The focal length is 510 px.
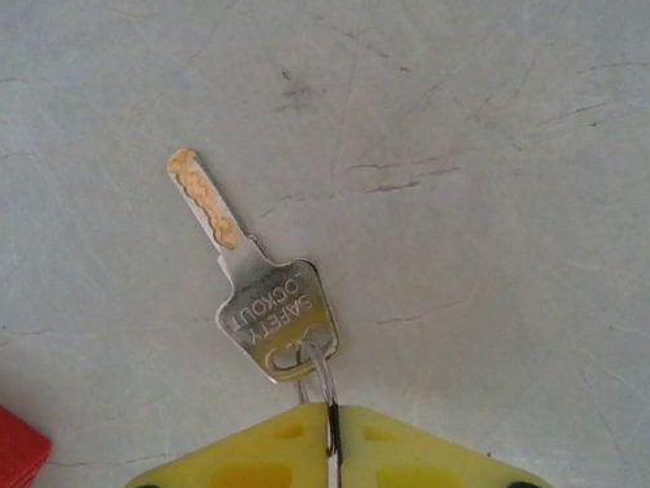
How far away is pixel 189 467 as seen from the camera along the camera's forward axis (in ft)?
0.23

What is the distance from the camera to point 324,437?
0.252 feet

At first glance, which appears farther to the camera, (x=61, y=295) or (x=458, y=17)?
(x=61, y=295)

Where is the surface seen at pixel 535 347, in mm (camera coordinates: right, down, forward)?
(42, 21, 102)

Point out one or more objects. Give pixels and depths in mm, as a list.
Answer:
- key [260, 295]: 109 mm

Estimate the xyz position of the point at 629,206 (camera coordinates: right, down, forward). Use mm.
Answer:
(56, -7, 94)

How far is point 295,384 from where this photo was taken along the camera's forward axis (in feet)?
0.37

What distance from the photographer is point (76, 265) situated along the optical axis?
11.6 centimetres

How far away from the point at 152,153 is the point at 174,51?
21 mm

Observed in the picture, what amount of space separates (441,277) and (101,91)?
0.08 meters

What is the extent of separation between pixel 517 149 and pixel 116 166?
82mm

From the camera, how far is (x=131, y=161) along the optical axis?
109mm

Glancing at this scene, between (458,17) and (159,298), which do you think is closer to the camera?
(458,17)

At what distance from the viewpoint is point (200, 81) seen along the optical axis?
4.06 inches

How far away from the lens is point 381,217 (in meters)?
0.10

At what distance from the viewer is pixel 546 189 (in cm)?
9.6

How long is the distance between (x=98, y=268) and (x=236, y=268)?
33 millimetres
